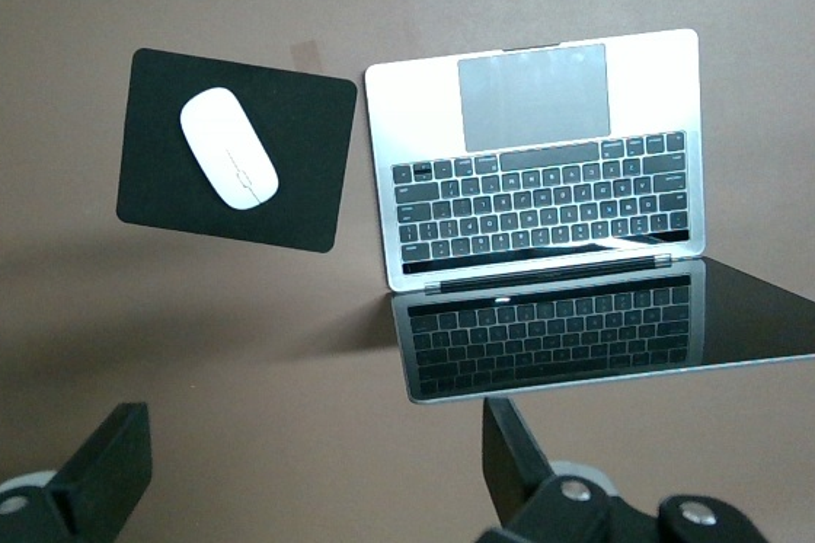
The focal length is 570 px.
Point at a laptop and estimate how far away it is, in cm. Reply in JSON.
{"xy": [533, 165], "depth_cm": 51.8}
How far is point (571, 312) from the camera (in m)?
0.45
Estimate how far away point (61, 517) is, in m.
0.10
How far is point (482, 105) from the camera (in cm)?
51.1
